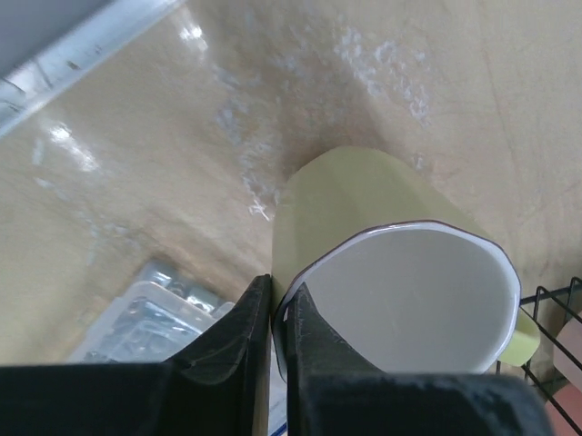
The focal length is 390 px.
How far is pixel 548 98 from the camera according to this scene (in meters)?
0.235

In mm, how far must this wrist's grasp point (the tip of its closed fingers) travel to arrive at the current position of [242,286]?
118

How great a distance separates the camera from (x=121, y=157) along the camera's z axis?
0.714 ft

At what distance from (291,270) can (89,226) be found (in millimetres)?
160

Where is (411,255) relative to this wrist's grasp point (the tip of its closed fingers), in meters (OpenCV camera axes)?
(0.052, -0.010, 0.009)

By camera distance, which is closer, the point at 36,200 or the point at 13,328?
the point at 36,200

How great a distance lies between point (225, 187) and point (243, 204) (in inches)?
0.60

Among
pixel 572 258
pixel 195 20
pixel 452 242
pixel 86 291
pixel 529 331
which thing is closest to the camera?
pixel 452 242

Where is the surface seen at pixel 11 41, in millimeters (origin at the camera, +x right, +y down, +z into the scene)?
(-131, -83, 187)

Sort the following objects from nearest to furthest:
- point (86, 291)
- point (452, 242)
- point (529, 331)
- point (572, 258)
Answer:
point (452, 242), point (529, 331), point (86, 291), point (572, 258)

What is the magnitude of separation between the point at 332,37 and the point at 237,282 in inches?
6.20

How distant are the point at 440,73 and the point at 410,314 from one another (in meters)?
0.141

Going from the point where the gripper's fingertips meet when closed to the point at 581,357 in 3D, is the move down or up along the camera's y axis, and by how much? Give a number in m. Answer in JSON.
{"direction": "down", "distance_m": 0.075}

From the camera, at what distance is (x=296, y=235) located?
13.8cm

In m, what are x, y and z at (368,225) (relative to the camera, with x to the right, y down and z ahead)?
(0.023, 0.002, 0.116)

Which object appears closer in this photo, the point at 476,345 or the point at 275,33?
the point at 476,345

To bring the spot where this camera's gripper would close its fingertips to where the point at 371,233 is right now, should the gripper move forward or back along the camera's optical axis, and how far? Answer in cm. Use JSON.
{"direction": "back", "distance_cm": 3.5}

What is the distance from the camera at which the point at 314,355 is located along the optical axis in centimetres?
7.7

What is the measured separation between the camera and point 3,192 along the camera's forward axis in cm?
21.6

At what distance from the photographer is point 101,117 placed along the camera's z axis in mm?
208

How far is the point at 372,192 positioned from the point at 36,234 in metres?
0.195

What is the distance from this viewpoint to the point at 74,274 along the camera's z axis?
0.241 metres

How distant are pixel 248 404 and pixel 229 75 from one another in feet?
0.587

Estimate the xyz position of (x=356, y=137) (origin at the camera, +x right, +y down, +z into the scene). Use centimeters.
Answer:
(3.8, -4.7, 22.8)

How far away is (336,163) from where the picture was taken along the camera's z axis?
0.655 ft

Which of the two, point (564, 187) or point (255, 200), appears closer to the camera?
point (255, 200)

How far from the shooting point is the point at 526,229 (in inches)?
10.79
